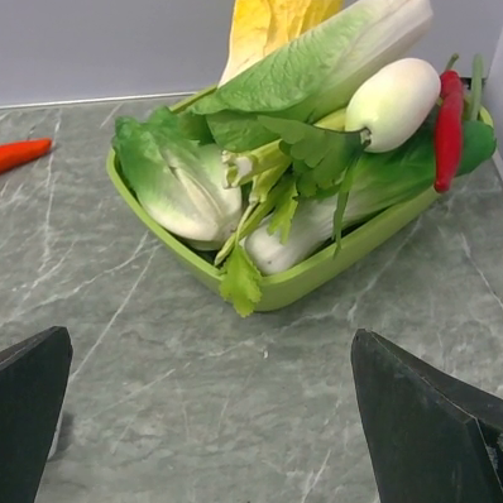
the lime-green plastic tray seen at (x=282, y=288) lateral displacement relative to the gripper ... Right 2.0 inches.
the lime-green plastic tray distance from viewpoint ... 16.2 inches.
